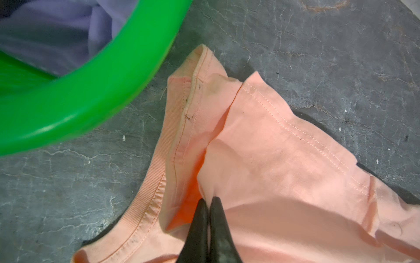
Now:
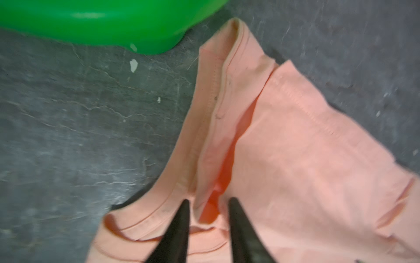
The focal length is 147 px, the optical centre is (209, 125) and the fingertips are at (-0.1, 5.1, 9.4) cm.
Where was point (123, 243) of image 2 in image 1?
out of view
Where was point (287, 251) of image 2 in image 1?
out of view
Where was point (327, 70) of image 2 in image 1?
[289, 93]
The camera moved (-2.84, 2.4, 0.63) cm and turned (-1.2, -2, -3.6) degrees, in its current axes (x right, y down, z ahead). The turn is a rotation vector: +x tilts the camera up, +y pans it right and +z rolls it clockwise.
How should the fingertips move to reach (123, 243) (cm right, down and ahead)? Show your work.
Match in image 1: out of view, so can't triangulate
Depth ≈ 11.0 cm
Right of the camera ≈ -6.5 cm
Down from the camera ≈ 8.3 cm
Offset = (right, down, depth) - fingertips = (-6.5, 8.3, 11.0) - (-0.1, 5.1, 9.4) = (-6.4, 3.2, 1.6) cm
Between the fingers? no
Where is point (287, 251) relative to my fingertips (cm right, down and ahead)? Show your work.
Match in image 1: out of view, so can't triangulate
Depth ≈ 12.8 cm
Right of the camera ≈ 6.8 cm
Down from the camera ≈ 10.3 cm
Offset = (right, down, depth) - fingertips = (6.8, 10.3, 12.8) - (-0.1, 5.1, 9.4) = (6.9, 5.2, 3.4) cm
Between the fingers? no
